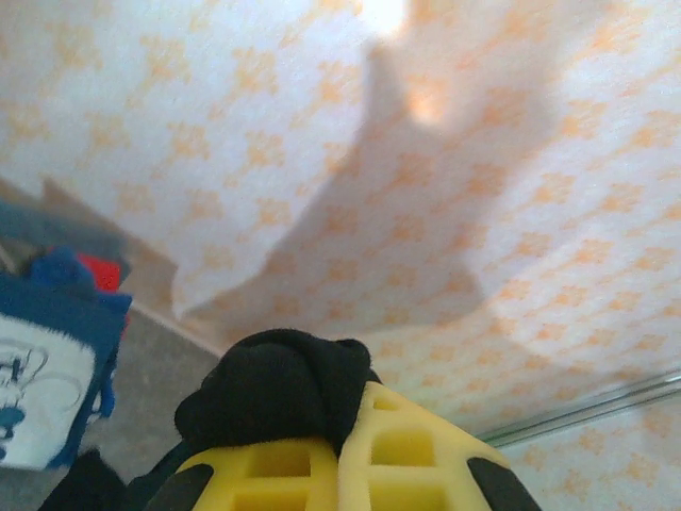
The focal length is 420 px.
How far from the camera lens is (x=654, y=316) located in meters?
0.704

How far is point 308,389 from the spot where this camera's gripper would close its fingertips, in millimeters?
24

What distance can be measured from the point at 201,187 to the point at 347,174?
19.3 cm

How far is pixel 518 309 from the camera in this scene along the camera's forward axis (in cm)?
70.0

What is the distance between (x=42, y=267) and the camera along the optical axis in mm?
489

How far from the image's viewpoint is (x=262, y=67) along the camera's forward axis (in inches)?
17.66

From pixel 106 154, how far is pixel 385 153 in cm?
34.7

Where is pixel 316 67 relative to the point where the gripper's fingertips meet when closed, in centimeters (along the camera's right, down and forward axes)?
(-2.1, -23.8, 35.4)

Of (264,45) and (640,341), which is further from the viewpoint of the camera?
(640,341)

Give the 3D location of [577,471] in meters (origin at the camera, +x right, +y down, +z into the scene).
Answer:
(0.490, 0.434, 0.839)

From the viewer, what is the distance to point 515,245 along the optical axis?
61.0 centimetres

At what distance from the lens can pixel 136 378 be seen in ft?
1.997

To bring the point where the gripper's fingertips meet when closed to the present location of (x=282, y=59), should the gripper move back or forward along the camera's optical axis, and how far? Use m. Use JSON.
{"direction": "forward", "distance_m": 0.349}

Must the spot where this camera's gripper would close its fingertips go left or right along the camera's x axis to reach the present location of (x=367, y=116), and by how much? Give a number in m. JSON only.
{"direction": "right", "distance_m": 0.036}

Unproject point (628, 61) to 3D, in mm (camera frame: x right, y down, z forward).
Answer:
(311, -207, 440)

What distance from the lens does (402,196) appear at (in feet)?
1.823

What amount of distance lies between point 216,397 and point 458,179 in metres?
0.514

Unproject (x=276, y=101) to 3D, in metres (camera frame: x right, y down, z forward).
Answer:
(-0.067, -0.176, 0.474)

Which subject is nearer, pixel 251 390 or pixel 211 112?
pixel 251 390

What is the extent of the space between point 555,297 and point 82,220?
733 mm

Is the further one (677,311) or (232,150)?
(677,311)

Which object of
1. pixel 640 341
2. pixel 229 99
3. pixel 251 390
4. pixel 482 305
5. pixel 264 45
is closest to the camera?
pixel 251 390

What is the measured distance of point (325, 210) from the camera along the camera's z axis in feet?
1.875

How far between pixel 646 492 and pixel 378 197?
738 millimetres

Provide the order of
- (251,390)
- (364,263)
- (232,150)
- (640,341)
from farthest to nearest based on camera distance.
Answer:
(640,341) → (364,263) → (232,150) → (251,390)

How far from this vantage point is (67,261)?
506 millimetres

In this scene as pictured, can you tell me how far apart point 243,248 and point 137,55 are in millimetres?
278
